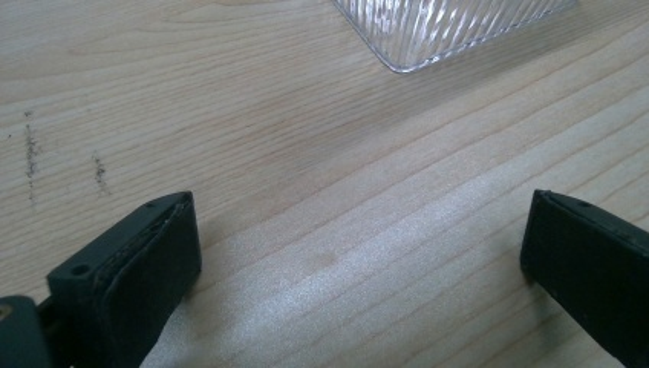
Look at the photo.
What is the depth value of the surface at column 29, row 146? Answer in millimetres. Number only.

120

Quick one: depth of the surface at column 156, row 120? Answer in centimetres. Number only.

12.4

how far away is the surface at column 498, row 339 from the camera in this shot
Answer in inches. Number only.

3.6

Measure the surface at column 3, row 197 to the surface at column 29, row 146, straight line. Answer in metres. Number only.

0.020

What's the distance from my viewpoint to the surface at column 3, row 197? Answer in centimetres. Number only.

11.1

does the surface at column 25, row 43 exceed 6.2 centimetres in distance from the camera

yep

